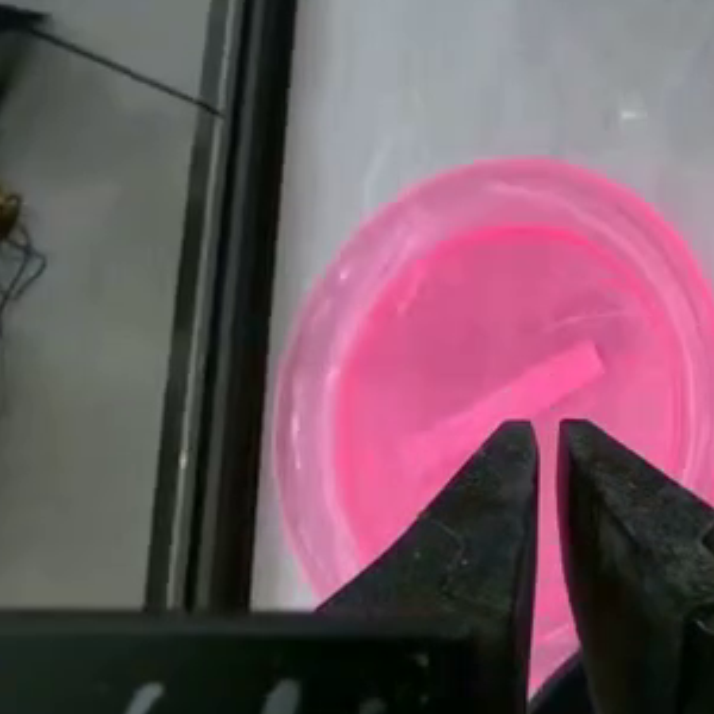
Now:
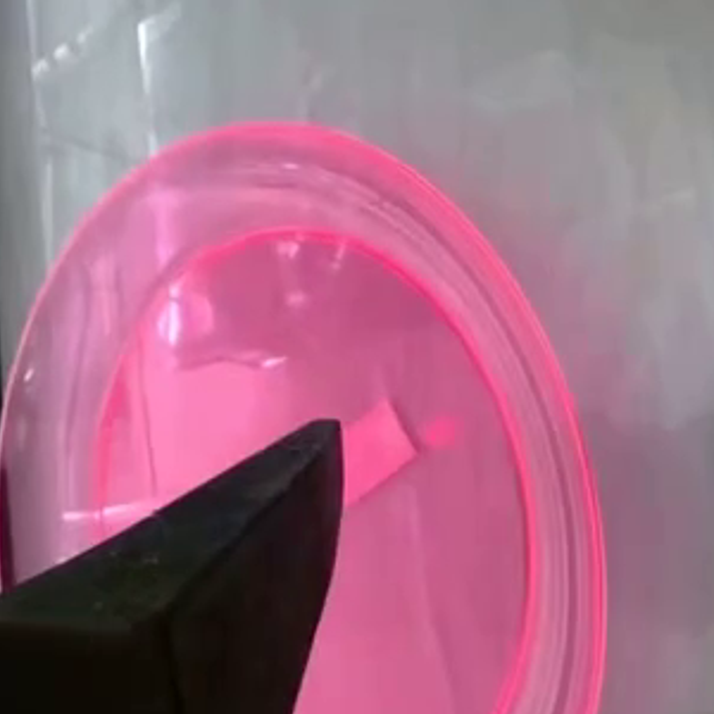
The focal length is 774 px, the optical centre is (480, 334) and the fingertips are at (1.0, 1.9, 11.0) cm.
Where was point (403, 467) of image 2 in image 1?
[593, 381]
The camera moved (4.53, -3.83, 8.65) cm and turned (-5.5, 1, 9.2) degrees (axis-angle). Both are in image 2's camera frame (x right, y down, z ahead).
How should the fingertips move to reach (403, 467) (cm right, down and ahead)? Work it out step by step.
Same point in image 1: (593, 381)
Lens distortion: small
Without the rotation = (593, 381) rotated by (5.5, -1, -9.2) degrees = (579, 289)
Disparity in y = 289 − 467 = -178 px
Pixels from centre = 289 − 334 = -45 px
Depth = (focal length × move down − pixels from centre × move ahead) ÷ disparity = (774 × (-3.83) − (-45) × 8.65) ÷ (-178) = (-2964.42 − (-389.25)) ÷ (-178) = -2575.17 ÷ (-178) = 14.5 cm
Right of the camera = (x − centre x) × depth ÷ focal length = (403 − 480) × 14.5 ÷ 774 = -1.4 cm
Down from the camera = (y − centre y) × depth ÷ focal length = (467 − 334) × 14.5 ÷ 774 = 2.5 cm
Offset = (right, down, depth) − fingertips = (-1.4, 2.5, 14.5) − (1.0, 1.9, 11.0) = (-2.4, 0.6, 3.5) cm
Between the fingers? no
